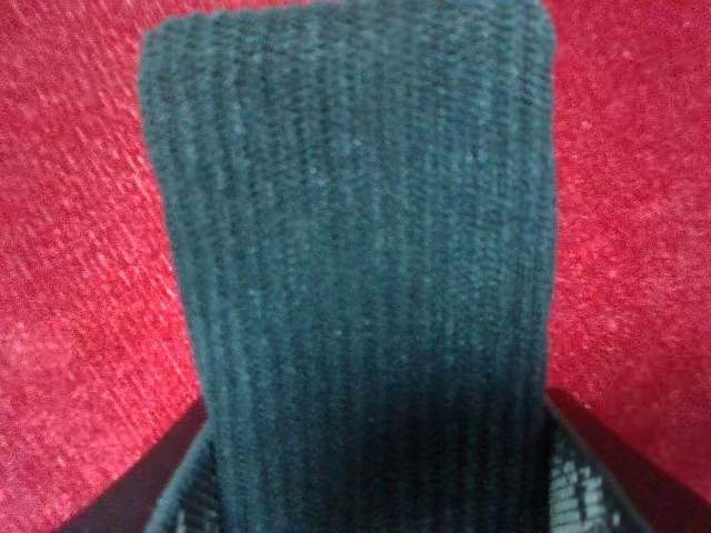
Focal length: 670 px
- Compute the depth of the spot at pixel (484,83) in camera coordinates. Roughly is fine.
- 3 in
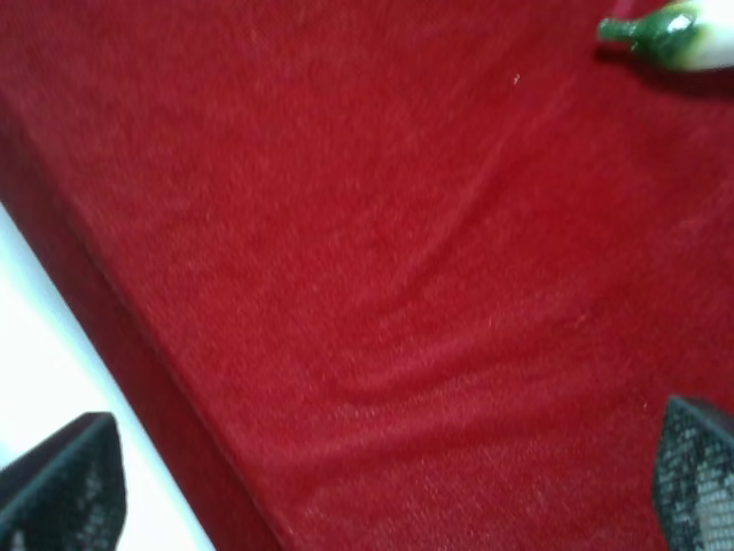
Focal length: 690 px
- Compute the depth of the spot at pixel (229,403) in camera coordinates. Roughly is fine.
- 12 in
